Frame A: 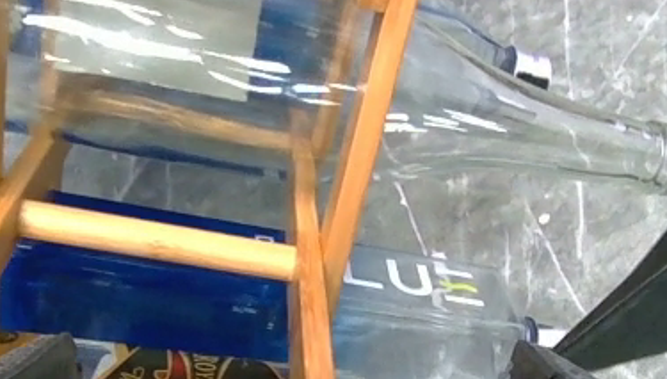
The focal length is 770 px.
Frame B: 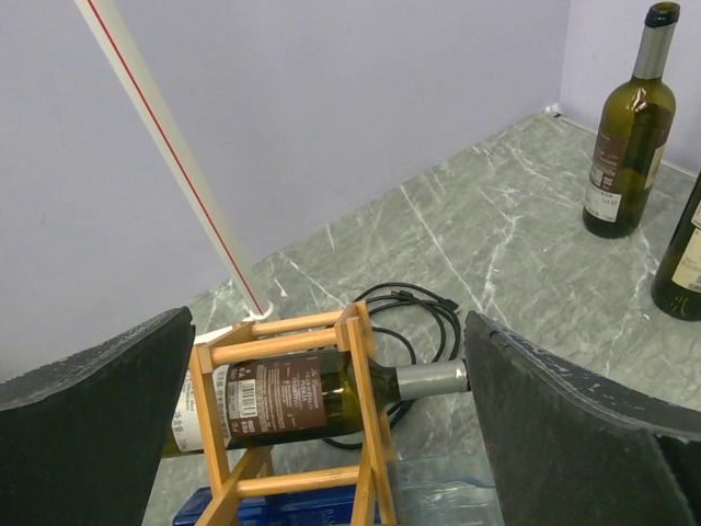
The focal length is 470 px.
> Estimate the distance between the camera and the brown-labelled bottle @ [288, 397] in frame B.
37.8 centimeters
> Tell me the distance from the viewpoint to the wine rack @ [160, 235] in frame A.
26.1 centimeters
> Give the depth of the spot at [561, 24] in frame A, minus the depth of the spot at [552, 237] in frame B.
-14.0 centimeters
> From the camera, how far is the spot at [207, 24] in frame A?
26.9 centimeters
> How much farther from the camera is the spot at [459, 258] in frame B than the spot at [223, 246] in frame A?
41.9 centimeters
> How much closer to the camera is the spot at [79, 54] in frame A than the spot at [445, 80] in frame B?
49.5 centimeters
